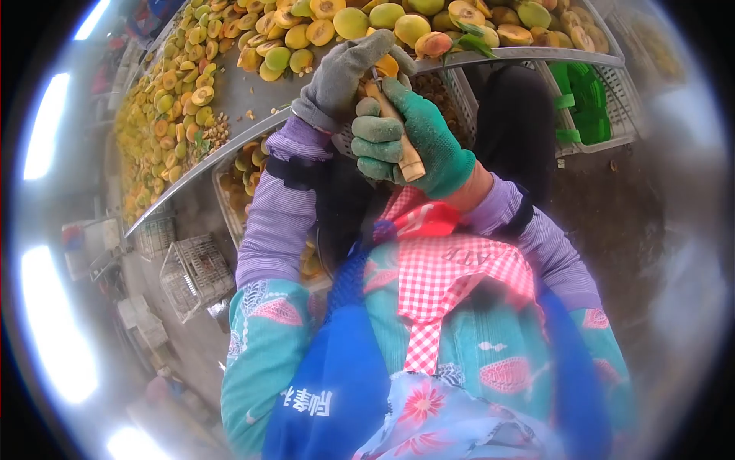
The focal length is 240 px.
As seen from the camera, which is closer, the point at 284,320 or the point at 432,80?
the point at 284,320

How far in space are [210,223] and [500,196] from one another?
4.693 ft

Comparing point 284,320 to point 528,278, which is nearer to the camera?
point 528,278

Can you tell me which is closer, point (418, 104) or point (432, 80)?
point (418, 104)

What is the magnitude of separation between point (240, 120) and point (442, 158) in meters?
0.498

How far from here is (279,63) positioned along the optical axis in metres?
0.363

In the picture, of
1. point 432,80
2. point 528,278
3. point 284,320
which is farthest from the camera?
point 432,80

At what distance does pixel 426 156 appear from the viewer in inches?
7.93

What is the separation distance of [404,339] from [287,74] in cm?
51.2

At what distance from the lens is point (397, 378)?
0.364ft

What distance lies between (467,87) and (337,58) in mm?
364

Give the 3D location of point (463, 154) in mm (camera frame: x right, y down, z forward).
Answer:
(84, -72, 213)

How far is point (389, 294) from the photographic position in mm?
216

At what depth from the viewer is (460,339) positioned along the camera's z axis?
0.172 meters

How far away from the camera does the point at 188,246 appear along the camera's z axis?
95.6 cm

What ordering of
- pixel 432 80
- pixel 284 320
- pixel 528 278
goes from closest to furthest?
1. pixel 528 278
2. pixel 284 320
3. pixel 432 80

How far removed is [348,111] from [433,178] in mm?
117

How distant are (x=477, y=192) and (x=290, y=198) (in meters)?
0.209

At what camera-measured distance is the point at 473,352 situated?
16.0 cm

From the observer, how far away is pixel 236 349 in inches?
6.76

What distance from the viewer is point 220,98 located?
1.507 ft

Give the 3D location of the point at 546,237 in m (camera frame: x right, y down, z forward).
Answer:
(0.196, 0.011, 0.222)

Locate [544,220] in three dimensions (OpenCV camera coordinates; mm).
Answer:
(198, -9, 228)
